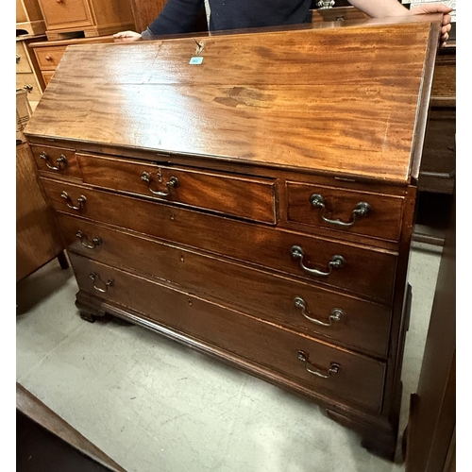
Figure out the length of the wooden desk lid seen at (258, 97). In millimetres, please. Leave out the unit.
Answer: 1054
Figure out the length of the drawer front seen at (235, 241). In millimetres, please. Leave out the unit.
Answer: 1043
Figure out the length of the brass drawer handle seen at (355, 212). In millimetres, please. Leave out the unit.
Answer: 147
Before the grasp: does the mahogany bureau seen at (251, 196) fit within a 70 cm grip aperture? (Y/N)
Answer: N.
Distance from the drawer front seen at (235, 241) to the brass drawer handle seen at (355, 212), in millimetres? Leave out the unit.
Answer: 408
